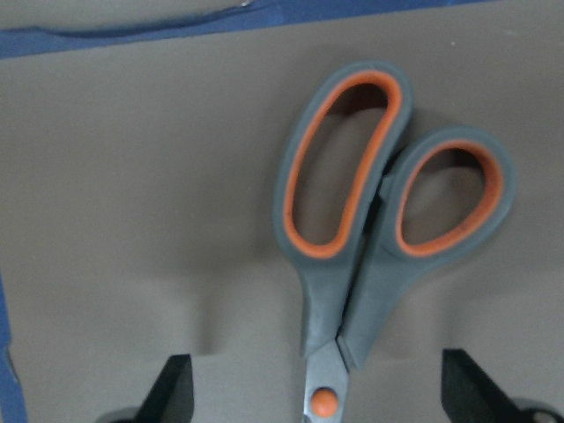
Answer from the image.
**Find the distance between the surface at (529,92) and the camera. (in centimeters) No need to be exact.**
Approximately 14 cm.

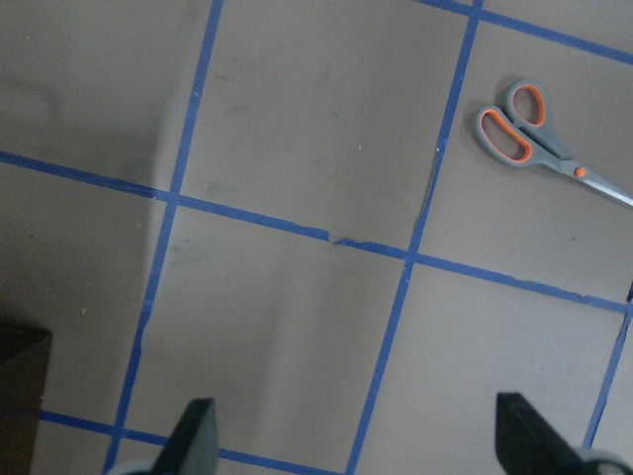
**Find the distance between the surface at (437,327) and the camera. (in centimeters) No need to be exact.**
Approximately 46 cm.

